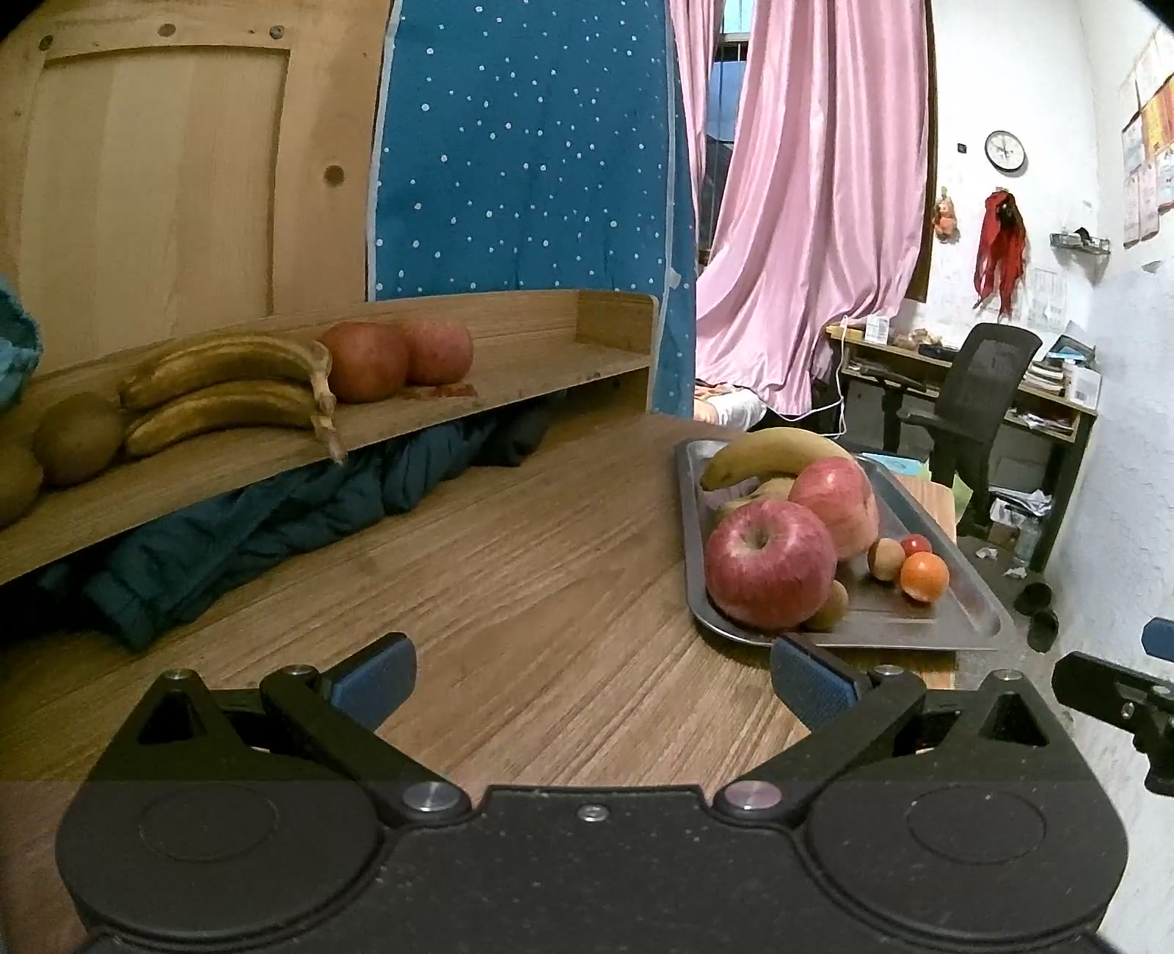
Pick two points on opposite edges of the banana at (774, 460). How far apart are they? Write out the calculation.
True span ≈ 3.5 cm
Opposite edges: (769, 429), (777, 477)
Span in the image = √((777 - 769)² + (477 - 429)²) = 49 px
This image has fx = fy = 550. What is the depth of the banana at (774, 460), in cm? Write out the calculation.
Distance from the camera = focal length · true span / span in the image = 550 · 3.5 / 49 = 39.3 cm
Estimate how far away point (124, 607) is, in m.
0.188
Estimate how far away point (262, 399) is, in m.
0.299
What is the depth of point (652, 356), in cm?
60.5
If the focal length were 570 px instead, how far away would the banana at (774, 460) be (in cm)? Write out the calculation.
Distance from the camera = focal length · true span / span in the image = 570 · 3.5 / 49 = 40.7 cm
